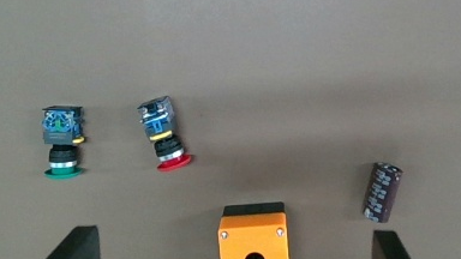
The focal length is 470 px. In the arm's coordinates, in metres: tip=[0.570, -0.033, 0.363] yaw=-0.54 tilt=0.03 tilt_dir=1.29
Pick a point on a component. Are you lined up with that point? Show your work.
Component: at (252, 229)
Spot straight below the gripper: (260, 97)
Error right in the image: about -0.009 m
Error up in the image: about -0.130 m
Image right, in the arm's axes = (cos(yaw), sin(yaw)) = (cos(-0.54), sin(-0.54)) = (0.858, -0.514)
Image up, in the arm's axes = (-sin(yaw), cos(yaw)) = (0.514, 0.858)
Move = error right * image right + error up * image up = -0.009 * (0.858, -0.514) + (-0.130) * (0.514, 0.858) = (-0.075, -0.107) m
Goal = tip + move = (0.570, -0.033) + (-0.075, -0.107) = (0.495, -0.140) m
Length of the move = sqrt((-0.075)^2 + (-0.107)^2) = 0.131 m
Lined up (within 0.02 m)? 0.131 >= 0.02, so no
